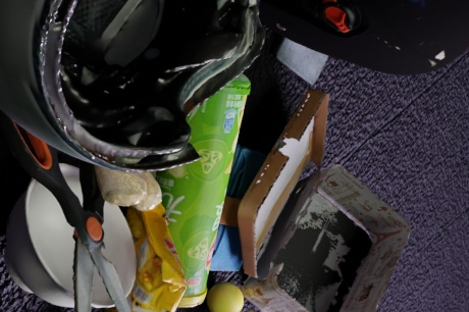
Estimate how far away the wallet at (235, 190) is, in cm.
97.5
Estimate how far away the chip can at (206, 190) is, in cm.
85.7
